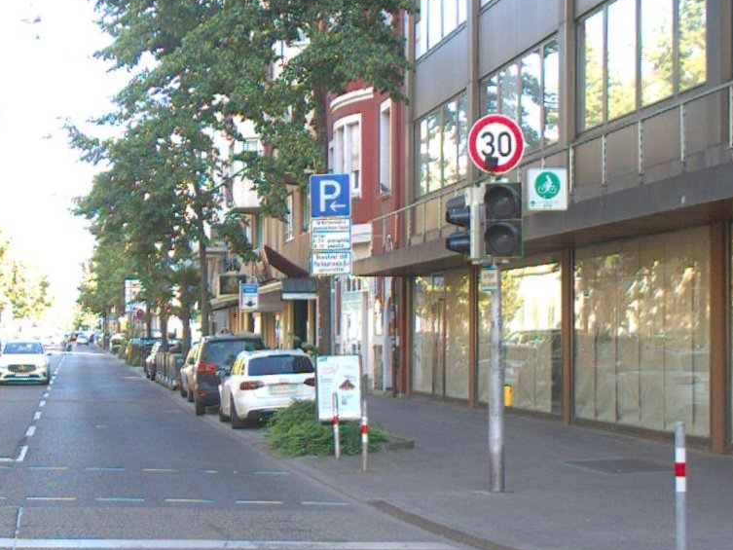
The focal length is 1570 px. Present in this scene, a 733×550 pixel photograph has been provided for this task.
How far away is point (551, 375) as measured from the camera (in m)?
27.1

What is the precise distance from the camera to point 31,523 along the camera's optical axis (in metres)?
13.5

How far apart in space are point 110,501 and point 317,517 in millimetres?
2342

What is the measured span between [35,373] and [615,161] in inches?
1346

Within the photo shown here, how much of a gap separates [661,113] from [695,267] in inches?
88.9

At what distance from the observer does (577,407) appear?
25.7 metres

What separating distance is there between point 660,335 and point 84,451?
842 cm

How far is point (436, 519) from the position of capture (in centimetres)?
1426

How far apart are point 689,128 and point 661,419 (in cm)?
382

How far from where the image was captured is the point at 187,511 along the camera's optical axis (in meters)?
15.0

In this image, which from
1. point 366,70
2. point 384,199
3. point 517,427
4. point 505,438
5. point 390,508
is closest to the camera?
point 390,508

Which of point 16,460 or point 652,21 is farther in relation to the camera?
point 652,21

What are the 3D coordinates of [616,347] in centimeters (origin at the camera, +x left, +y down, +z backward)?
(-368, 103, -2381)

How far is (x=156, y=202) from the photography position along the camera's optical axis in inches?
1859

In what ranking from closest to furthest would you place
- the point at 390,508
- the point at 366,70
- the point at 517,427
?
the point at 390,508 < the point at 366,70 < the point at 517,427

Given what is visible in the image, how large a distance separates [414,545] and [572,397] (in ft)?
43.8

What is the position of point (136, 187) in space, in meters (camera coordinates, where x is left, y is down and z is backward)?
(6.84, -2.51, -46.61)

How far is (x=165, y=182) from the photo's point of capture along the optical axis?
4639 centimetres

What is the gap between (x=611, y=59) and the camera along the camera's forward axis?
2622 cm

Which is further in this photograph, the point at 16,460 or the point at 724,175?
the point at 16,460

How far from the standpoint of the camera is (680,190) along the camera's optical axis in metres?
17.8

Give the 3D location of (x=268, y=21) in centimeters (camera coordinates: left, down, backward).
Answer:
(166, -404, -2648)

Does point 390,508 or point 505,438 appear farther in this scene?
point 505,438
